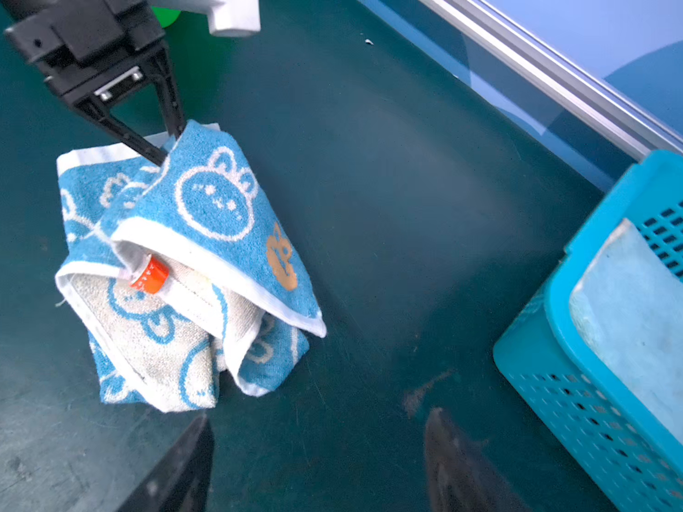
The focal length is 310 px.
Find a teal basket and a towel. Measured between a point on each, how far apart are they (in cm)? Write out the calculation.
Teal basket: pixel (542, 336), depth ≈ 20.3 cm
Towel: pixel (180, 223), depth ≈ 16.7 cm
Gap in the image plane ≈ 23.2 cm
Depth gap = 20.3 - 16.7 = 3.6 cm
Straight-line distance = √(gap in the image plane² + depth gap²) = √(23.2² + 3.6²) = 23.5 cm
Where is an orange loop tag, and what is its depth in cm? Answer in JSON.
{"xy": [149, 282], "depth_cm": 19.3}
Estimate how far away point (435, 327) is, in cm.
27.5
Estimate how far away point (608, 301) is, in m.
0.26
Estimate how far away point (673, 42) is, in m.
0.31
